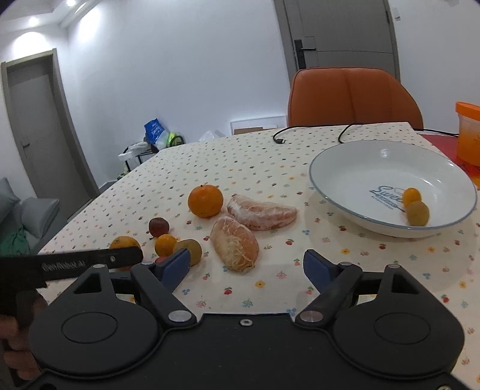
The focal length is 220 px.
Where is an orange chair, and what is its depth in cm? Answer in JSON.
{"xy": [354, 99], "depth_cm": 62.8}
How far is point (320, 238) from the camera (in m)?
0.204
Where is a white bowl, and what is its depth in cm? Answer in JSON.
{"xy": [360, 162], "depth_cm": 28.3}
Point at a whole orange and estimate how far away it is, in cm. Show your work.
Pixel: (205, 200)
Endpoints: (189, 208), (222, 194)
Apparent size = sqrt((222 - 189)**2 + (208 - 194)**2) = 36 px
True size ~ 4.5 cm
Distance from the camera = focal length * true size / apparent size = 220 * 4.5 / 36 = 27.5 cm
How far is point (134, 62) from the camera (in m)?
1.634
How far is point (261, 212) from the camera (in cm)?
22.5
